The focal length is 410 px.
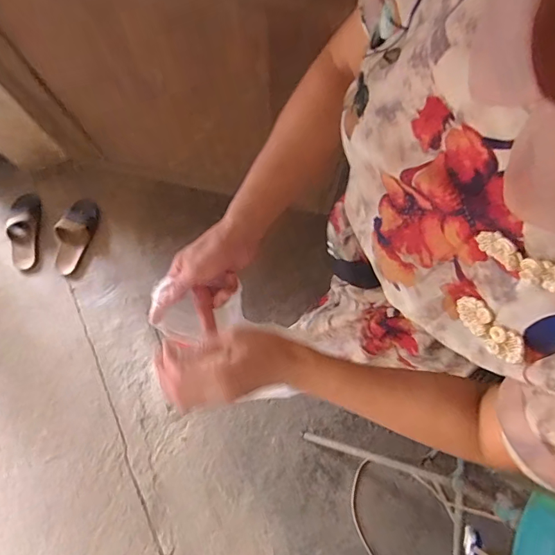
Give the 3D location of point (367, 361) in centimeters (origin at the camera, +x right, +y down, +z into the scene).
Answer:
(13.4, 12.6, 61.2)

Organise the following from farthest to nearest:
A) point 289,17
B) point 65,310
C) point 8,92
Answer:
point 65,310, point 8,92, point 289,17

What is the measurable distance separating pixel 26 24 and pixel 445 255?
955 millimetres

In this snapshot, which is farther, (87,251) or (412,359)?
(87,251)

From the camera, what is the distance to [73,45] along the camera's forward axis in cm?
84.1

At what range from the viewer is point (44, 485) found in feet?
3.906

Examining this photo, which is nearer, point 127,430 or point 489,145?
point 489,145

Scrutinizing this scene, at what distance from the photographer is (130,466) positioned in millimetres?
1212

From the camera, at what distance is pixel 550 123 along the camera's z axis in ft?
0.549

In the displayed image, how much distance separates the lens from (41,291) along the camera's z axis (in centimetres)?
131.1

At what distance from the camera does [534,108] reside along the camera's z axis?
0.552 feet

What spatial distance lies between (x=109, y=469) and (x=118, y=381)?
251mm

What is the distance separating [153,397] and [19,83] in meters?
0.933

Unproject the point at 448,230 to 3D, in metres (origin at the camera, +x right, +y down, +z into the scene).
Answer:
(0.104, -0.028, 0.251)

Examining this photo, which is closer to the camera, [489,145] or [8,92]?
[489,145]

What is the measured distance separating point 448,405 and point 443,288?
0.164 metres

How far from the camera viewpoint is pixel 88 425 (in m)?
1.236

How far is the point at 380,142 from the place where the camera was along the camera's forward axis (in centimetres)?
28.4

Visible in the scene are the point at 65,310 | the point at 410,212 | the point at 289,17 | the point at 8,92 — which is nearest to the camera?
the point at 410,212

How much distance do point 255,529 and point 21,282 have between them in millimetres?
1042

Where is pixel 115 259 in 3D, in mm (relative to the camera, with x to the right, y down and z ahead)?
(-547, -60, 1391)

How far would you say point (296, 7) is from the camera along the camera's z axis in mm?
638

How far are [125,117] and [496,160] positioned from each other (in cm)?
105.9
